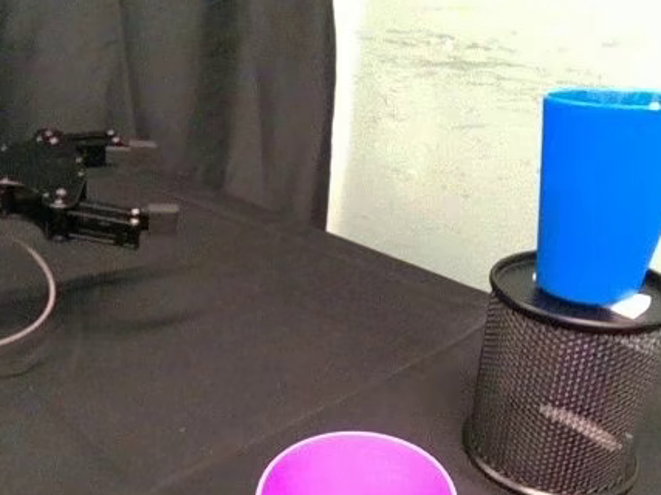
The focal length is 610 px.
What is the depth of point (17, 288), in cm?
49.6
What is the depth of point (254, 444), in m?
0.327
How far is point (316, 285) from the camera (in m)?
0.530
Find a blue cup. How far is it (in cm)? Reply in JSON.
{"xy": [618, 147], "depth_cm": 22.5}
